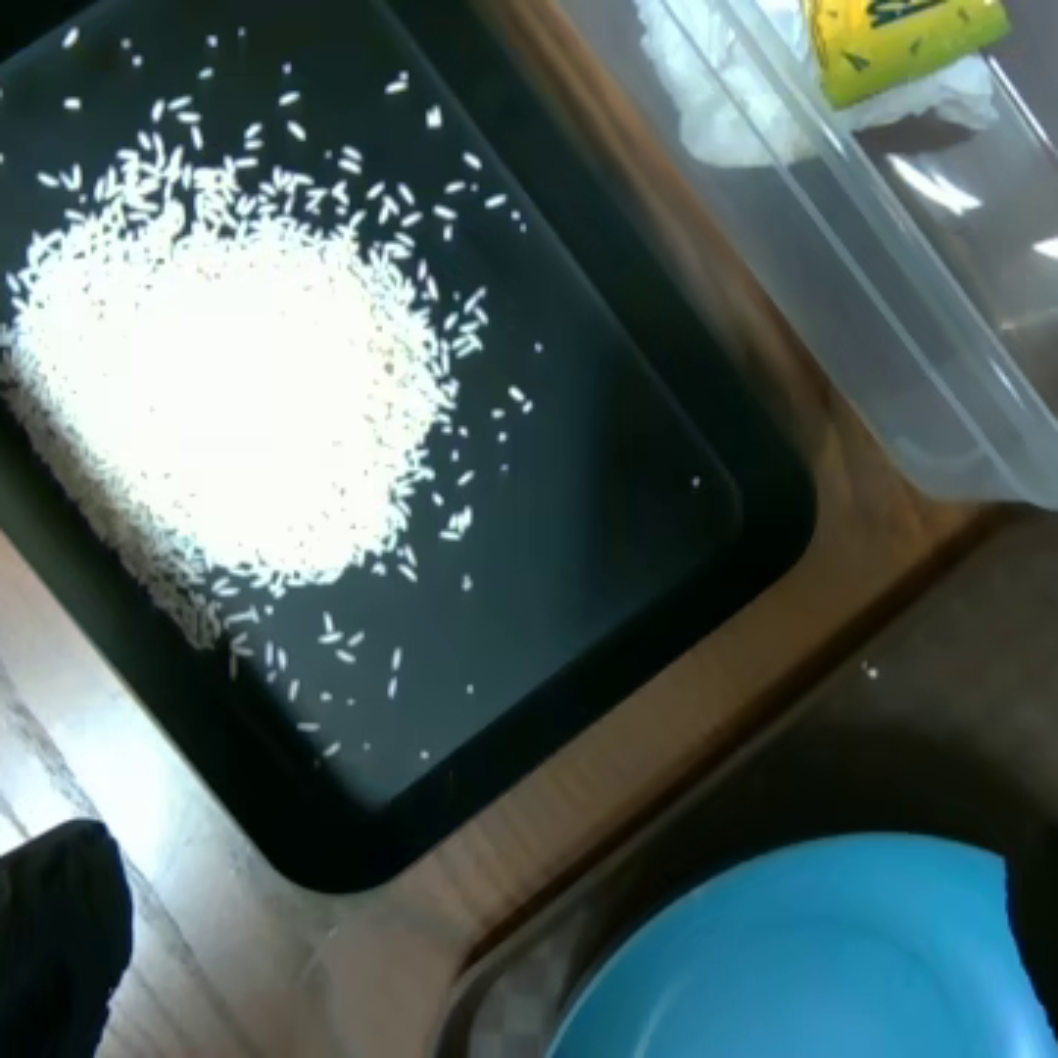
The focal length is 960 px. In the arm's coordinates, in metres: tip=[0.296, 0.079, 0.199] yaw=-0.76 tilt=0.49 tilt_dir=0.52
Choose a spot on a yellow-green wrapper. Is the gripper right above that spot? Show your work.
Yellow-green wrapper: pixel (886, 42)
Spot straight below the gripper: (457, 647)
Offset right in the image: about 0.121 m
Offset up in the image: about 0.181 m
Image right, in the arm's axes = (cos(yaw), sin(yaw)) = (cos(-0.76), sin(-0.76)) = (0.725, -0.689)
Image up, in the arm's axes = (-sin(yaw), cos(yaw)) = (0.689, 0.725)
Move = offset right * image right + offset up * image up = 0.121 * (0.725, -0.689) + 0.181 * (0.689, 0.725) = (0.212, 0.048) m
Goal = tip + move = (0.296, 0.079) + (0.212, 0.048) = (0.508, 0.127) m
Distance to move = sqrt(0.212^2 + 0.048^2) = 0.217 m
Lined up (within 0.02 m)? 0.217 >= 0.02, so no
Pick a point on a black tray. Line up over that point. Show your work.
Black tray: pixel (650, 509)
Spot straight below the gripper: (457, 647)
Offset right in the image: about 0.062 m
Offset up in the image: about 0.044 m
Image right, in the arm's axes = (cos(yaw), sin(yaw)) = (cos(-0.76), sin(-0.76)) = (0.725, -0.689)
Image up, in the arm's axes = (-sin(yaw), cos(yaw)) = (0.689, 0.725)
Move = offset right * image right + offset up * image up = 0.062 * (0.725, -0.689) + 0.044 * (0.689, 0.725) = (0.075, -0.011) m
Goal = tip + move = (0.296, 0.079) + (0.075, -0.011) = (0.371, 0.068) m
Distance to move = sqrt(0.075^2 + (-0.011)^2) = 0.076 m
Lined up before the move (within 0.02 m)? 0.076 >= 0.02, so no
